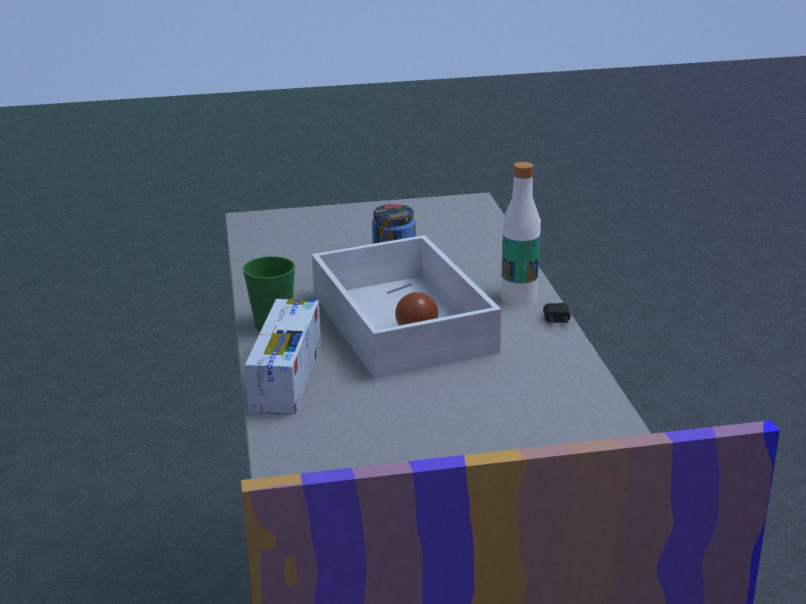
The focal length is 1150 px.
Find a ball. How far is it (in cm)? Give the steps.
Position in the image: (415, 308)
Endpoints: (395, 311), (435, 303)
Size in the image = √((435 − 395)² + (311 − 303)²) = 41 px
Actual size ≈ 6.2 cm
Distance from the camera = focal length × actual size ÷ size in the image = 1150 × 6.2 ÷ 41 = 173.9 cm
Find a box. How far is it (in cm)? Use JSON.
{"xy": [283, 357], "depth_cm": 157.8}
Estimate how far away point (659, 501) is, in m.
1.204
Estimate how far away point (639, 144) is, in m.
5.327
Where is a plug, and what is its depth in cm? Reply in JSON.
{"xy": [556, 312], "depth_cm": 181.0}
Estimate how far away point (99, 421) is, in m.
3.258
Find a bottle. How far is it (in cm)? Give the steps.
Position in the image: (521, 241)
Endpoints: (518, 305), (523, 162)
Size in the image = √((523 − 518)² + (305 − 162)²) = 143 px
Actual size ≈ 23.8 cm
Distance from the camera = focal length × actual size ÷ size in the image = 1150 × 23.8 ÷ 143 = 191.4 cm
